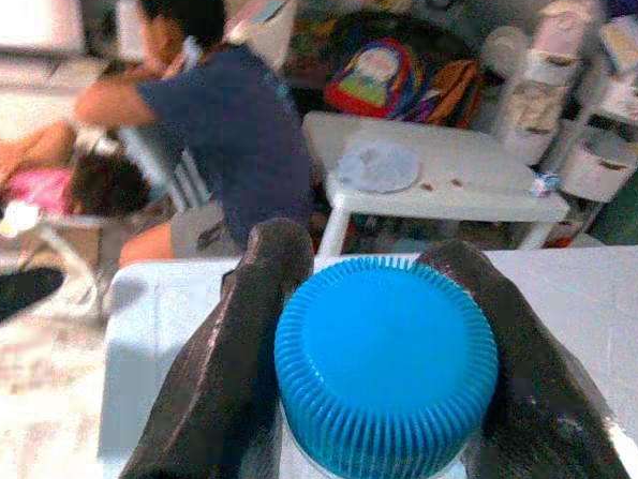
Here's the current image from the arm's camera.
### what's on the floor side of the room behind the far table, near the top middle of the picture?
a colorful backpack

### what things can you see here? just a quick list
blue ridged lid, gripper fingers, white tables, person, chair, colorful backpack, shelves

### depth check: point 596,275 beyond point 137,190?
Nope

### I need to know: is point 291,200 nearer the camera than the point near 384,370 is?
Nope

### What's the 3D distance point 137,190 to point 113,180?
59 millimeters or so.

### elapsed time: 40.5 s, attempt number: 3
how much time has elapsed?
40.5 s

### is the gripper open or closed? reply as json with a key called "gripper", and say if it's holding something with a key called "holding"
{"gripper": "closed", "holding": true}

